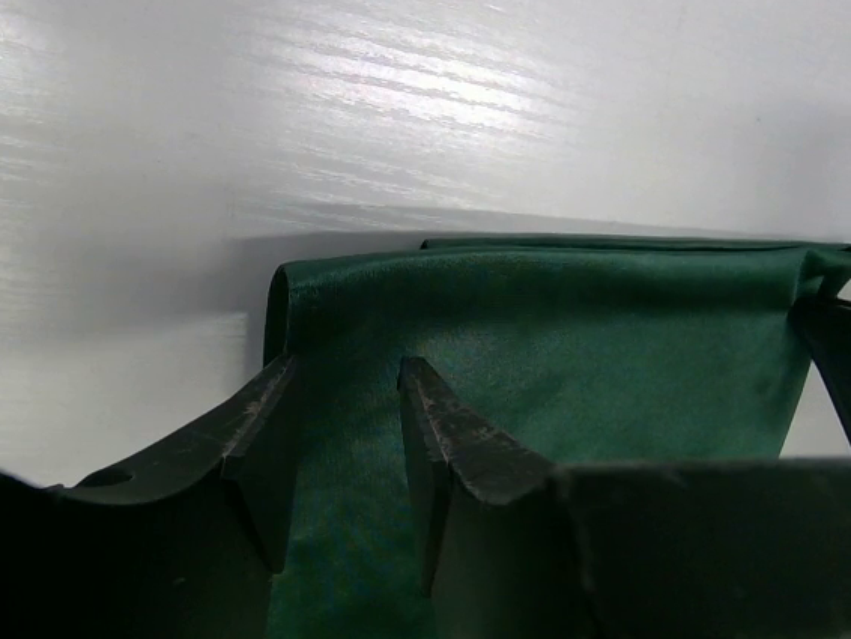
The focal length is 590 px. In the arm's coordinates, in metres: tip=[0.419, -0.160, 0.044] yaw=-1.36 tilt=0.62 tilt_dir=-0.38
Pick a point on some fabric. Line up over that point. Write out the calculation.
Fabric: at (605, 348)
Where the gripper would land: (324, 333)
Error right in the picture ~ 0.112 m
Error up in the picture ~ -0.028 m
Picture right, in the arm's axes = (cos(yaw), sin(yaw)) = (cos(-1.36), sin(-1.36)) = (0.209, -0.978)
Picture up, in the arm's axes = (-sin(yaw), cos(yaw)) = (0.978, 0.209)
Move = error right * picture right + error up * picture up = 0.112 * (0.209, -0.978) + (-0.028) * (0.978, 0.209) = (-0.004, -0.115) m
Target = tip + move = (0.419, -0.160) + (-0.004, -0.115) = (0.415, -0.275) m
Length of the move = sqrt((-0.004)**2 + (-0.115)**2) = 0.115 m
Lined up before moving (within 0.02 m)? 0.115 >= 0.02, so no
